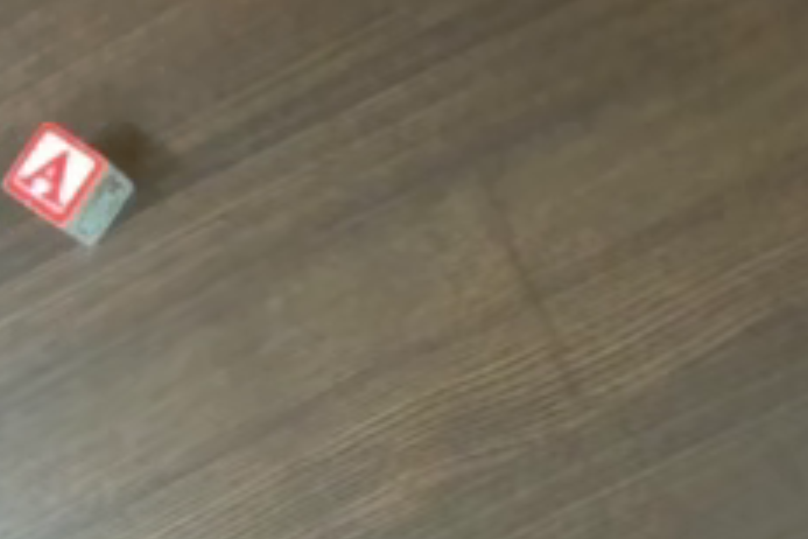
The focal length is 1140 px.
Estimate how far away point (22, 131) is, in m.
0.450
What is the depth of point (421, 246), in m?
0.432
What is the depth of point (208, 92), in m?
0.445
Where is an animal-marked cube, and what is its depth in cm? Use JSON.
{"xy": [68, 183], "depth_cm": 41.4}
